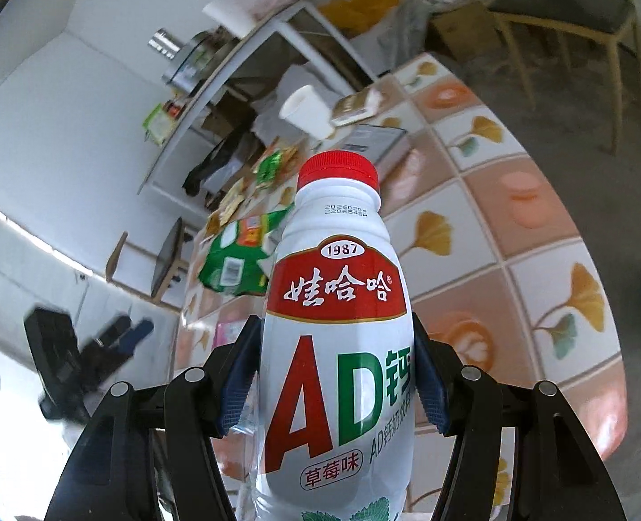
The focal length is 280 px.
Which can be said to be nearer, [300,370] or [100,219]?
[300,370]

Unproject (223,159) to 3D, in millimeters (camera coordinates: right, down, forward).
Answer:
(-507, -518, 1294)

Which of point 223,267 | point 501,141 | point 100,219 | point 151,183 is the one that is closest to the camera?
point 501,141

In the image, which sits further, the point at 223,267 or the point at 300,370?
the point at 223,267

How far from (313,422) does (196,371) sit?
0.040m

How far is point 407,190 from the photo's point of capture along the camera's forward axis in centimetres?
27.6

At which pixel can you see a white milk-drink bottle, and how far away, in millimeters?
[337,339], 82 millimeters

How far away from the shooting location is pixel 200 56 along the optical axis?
780 millimetres

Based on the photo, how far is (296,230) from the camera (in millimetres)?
109

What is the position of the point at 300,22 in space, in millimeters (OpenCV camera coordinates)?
(-134, -1318, 1100)

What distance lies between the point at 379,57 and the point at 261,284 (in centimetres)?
150.1

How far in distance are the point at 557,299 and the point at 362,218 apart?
0.154 m

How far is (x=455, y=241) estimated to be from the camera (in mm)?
212

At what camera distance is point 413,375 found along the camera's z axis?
0.300 feet

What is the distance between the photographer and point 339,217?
0.105 m

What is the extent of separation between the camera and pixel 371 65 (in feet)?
4.091

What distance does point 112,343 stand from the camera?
0.618ft

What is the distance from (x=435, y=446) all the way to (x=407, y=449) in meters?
0.104
